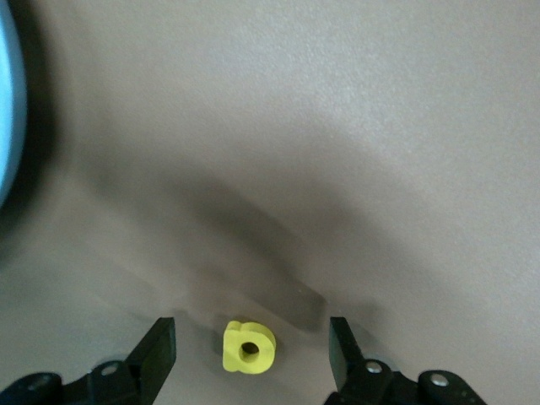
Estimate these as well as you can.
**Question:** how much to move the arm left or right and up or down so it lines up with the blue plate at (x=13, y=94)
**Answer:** 8.2 centimeters to the left and 10.6 centimeters up.

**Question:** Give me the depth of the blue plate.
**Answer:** About 11.6 centimeters from the camera.

